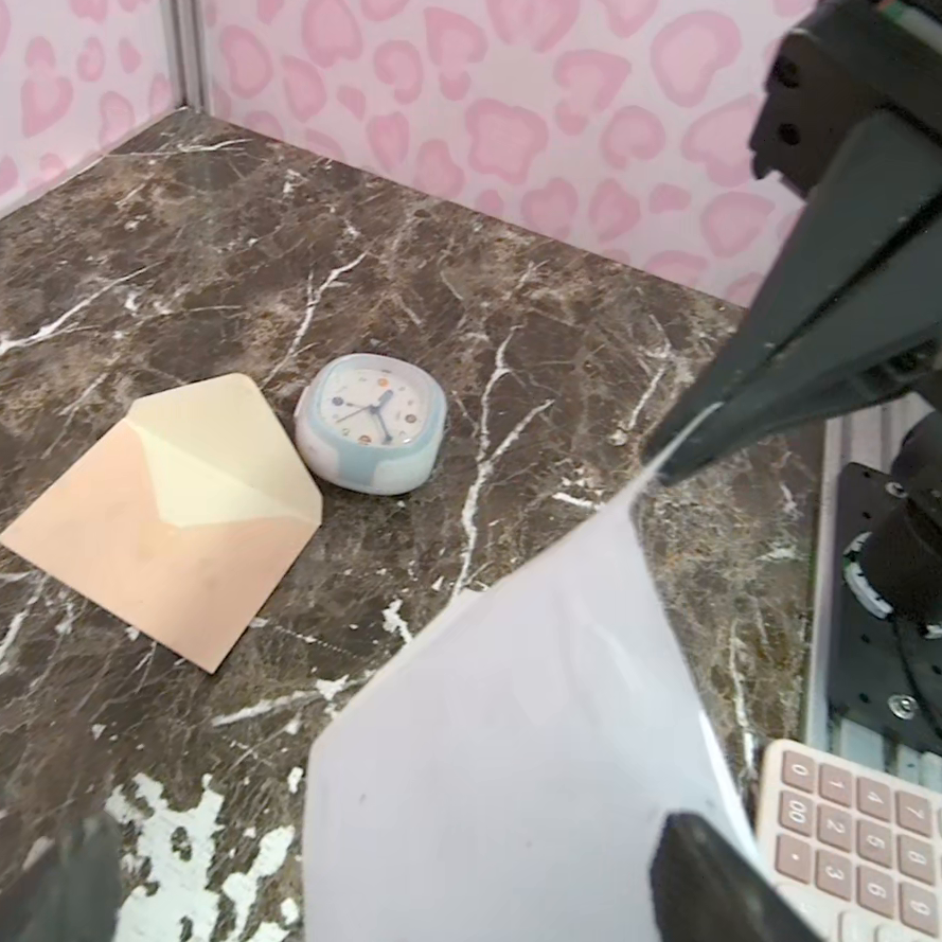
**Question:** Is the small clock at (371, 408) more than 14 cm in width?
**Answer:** No.

